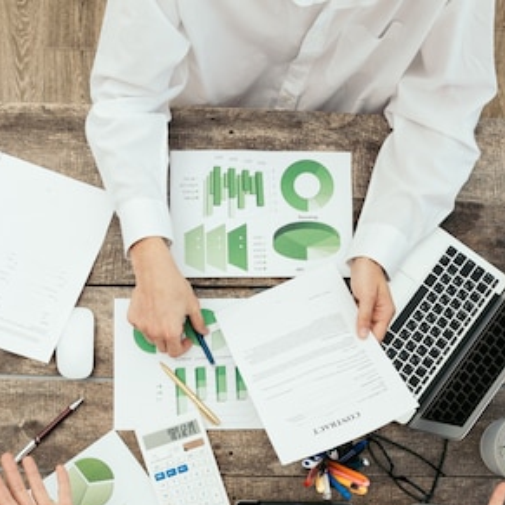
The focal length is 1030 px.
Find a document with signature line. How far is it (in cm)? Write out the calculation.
Location: (313, 365)
Endpoints: (261, 292), (361, 436)
Apparent span = √((361 − 261)² + (436 − 292)²) = 175 px
Real span ≈ 27.9 cm
Distance from the camera = focal length × real span ÷ apparent span = 1030 × 27.9 ÷ 175 = 164.2 cm
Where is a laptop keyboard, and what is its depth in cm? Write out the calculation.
Location: (438, 318)
Endpoints: (401, 377), (474, 262)
Apparent span = √((474 − 401)² + (377 − 262)²) = 136 px
Real span ≈ 21.8 cm
Distance from the camera = focal length × real span ÷ apparent span = 1030 × 21.8 ÷ 136 = 165.1 cm
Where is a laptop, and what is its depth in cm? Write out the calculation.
Location: (462, 330)
Endpoints: (419, 429), (490, 264)
Apparent span = √((490 − 419)² + (429 − 264)²) = 180 px
Real span ≈ 28.7 cm
Distance from the camera = focal length × real span ÷ apparent span = 1030 × 28.7 ÷ 180 = 164.2 cm
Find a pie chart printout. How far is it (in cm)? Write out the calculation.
Location: (259, 212)
Endpoints: (172, 216), (353, 207)
Apparent span = √((353 − 172)² + (216 − 207)²) = 181 px
Real span ≈ 29.7 cm
Distance from the camera = focal length × real span ÷ apparent span = 1030 × 29.7 ÷ 181 = 169.0 cm
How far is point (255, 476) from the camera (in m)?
1.653
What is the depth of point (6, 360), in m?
1.650
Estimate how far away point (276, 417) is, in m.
1.630
